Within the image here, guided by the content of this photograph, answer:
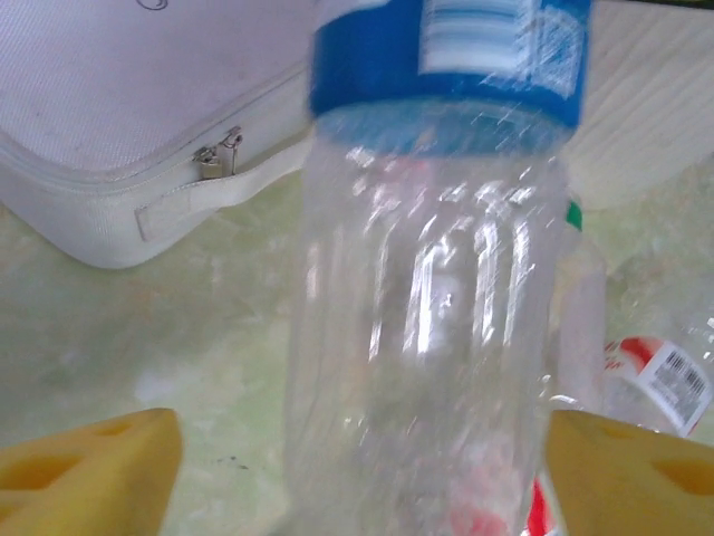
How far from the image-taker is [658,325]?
371 mm

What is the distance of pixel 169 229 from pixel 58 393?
105mm

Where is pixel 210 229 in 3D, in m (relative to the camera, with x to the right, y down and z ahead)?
(-0.099, -0.026, 0.295)

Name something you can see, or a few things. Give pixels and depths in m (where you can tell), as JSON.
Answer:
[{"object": "blue-labelled bottle", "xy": [430, 280]}, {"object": "white zip case", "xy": [124, 134], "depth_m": 0.204}]

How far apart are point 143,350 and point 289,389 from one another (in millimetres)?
88

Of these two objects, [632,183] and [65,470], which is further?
[632,183]

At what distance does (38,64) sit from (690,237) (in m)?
0.54

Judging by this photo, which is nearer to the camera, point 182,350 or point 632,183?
point 182,350

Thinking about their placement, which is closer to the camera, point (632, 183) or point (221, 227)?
point (221, 227)

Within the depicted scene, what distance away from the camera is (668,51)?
265 mm

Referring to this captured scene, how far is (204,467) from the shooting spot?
9.25 inches

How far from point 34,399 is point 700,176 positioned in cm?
63.3

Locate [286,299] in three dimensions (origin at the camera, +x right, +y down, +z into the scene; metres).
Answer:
(-0.047, 0.021, 0.289)

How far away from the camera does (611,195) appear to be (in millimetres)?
388

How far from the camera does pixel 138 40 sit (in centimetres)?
23.3

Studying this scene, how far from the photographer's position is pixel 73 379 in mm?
236

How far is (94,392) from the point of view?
23.6 cm

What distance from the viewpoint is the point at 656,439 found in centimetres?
7.4
